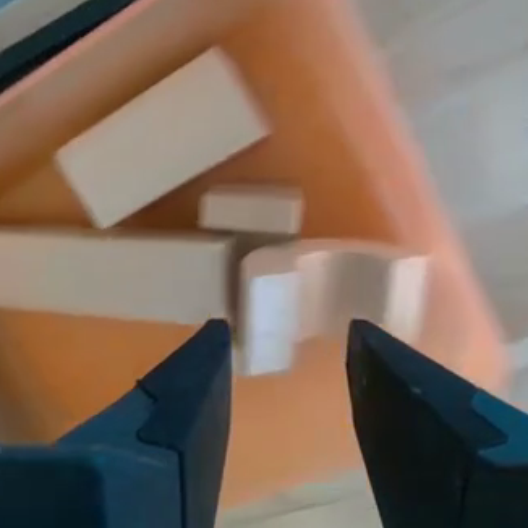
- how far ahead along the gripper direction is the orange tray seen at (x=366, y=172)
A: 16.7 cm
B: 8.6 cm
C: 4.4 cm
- B
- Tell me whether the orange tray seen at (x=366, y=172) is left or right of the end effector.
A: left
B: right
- B
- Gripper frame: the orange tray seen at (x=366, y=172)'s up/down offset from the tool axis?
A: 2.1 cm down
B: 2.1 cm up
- B
